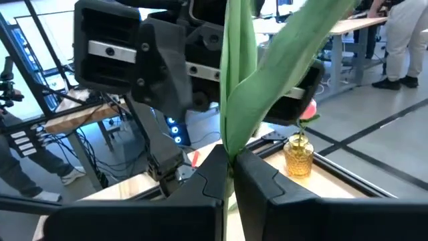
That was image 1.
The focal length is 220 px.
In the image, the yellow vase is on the right.
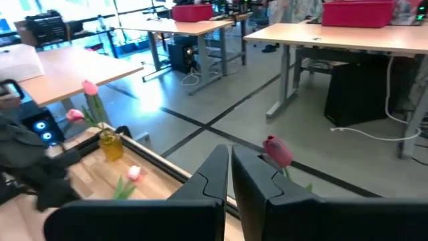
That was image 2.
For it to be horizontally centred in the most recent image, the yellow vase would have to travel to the right.
